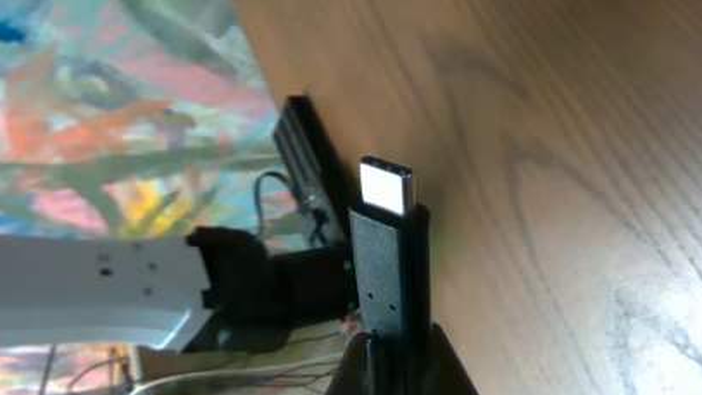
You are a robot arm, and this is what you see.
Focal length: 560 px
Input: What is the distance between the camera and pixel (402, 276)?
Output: 0.085m.
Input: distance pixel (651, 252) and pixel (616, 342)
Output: 0.055m.
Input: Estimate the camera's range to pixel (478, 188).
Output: 0.377m.
